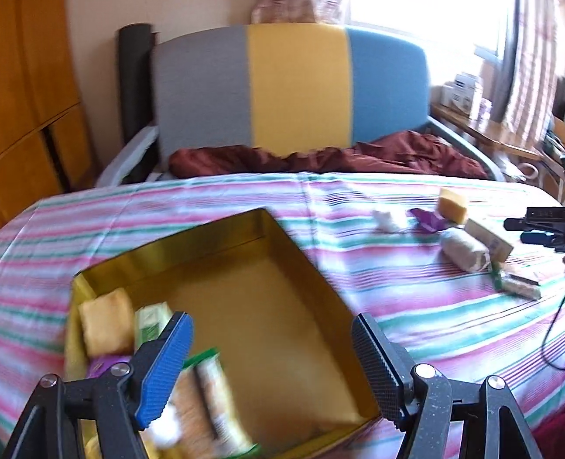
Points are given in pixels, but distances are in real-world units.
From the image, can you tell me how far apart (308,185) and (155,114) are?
29.83 inches

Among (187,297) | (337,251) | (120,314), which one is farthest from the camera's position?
(337,251)

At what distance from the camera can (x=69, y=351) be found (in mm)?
182

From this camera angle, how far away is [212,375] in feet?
0.658

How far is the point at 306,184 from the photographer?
0.488m

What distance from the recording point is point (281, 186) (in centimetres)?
48.1

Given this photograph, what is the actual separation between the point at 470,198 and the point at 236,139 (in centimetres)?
79.9

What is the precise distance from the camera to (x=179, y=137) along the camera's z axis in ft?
3.058

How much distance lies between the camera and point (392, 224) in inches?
14.21

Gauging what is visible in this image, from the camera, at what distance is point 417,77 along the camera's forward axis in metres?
0.888

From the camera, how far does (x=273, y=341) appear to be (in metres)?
0.258

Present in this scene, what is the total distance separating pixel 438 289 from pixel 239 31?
1.010 m

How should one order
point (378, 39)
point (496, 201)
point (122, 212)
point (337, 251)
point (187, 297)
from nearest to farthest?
point (187, 297)
point (337, 251)
point (122, 212)
point (496, 201)
point (378, 39)

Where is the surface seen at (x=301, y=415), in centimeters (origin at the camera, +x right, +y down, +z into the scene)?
(1.9, 16.5, 19.8)

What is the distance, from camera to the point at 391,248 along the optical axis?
0.359m

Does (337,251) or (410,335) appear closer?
(410,335)

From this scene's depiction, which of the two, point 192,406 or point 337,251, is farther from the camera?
point 337,251

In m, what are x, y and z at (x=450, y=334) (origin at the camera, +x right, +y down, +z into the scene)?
(0.195, 0.117, 0.247)

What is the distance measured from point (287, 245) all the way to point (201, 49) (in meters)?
0.893

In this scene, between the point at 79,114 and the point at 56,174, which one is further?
the point at 79,114

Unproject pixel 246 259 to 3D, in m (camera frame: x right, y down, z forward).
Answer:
(-0.046, 0.039, 0.345)

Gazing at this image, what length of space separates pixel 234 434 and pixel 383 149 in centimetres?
70.0

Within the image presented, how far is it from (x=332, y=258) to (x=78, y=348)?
0.327 metres
